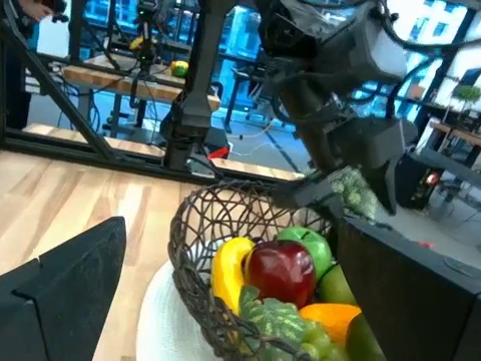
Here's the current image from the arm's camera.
(1) by how far is the apple at (280, 264) above or below the gripper axis in the wrist cam image
I need it in cm. Format: JSON Positive means down.
Solution: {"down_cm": 14.9}
(2) Where does the apple at (280, 264) sit laterally compared with the fingertips in cm? Format: JSON Use signs: + is left.
Solution: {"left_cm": -6.6}
(3) After a 10 cm push forward along its pointing axis, is the end effector still shy of the apple at (280, 264)? Format: JSON
Solution: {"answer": true}
